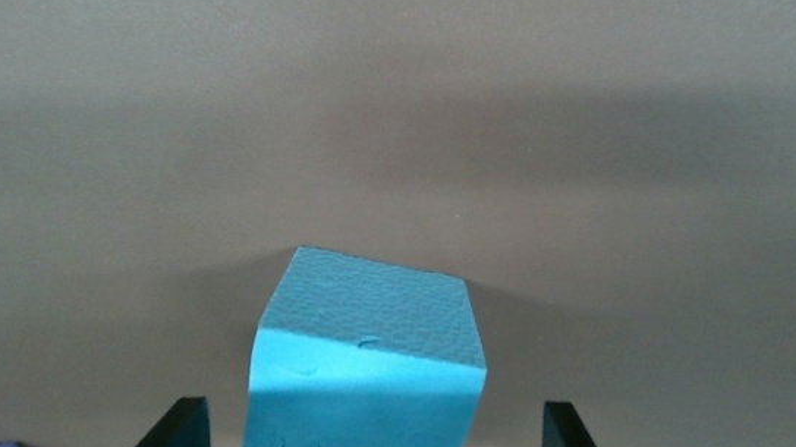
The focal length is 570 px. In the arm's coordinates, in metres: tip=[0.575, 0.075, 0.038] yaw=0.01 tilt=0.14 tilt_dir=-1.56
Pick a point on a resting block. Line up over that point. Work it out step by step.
Resting block: pixel (367, 377)
Going straight down, the gripper lands at: (381, 413)
Gap right in the picture ≈ -0.003 m
Gap up in the picture ≈ 0.022 m
Picture right, in the arm's axes = (cos(yaw), sin(yaw)) = (cos(0.01), sin(0.01)) = (1.000, 0.010)
Picture up, in the arm's axes = (-sin(yaw), cos(yaw)) = (-0.010, 1.000)
Move = gap right × picture right + gap up × picture up = -0.003 × (1.000, 0.010) + 0.022 × (-0.010, 1.000) = (-0.003, 0.022) m
New position = tip + move = (0.575, 0.075) + (-0.003, 0.022) = (0.572, 0.097) m
Distance to move = √((-0.003)² + 0.022²) = 0.022 m
Already lined up (within 0.02 m)? 0.022 ≥ 0.02, so no
